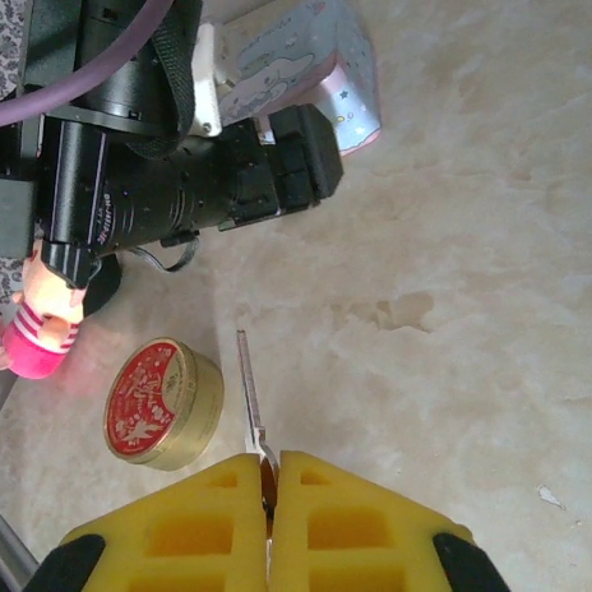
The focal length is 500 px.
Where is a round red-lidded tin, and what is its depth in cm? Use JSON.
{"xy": [163, 406], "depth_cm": 36.7}
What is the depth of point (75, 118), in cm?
19.8
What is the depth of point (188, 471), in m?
0.377
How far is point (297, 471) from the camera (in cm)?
8.2
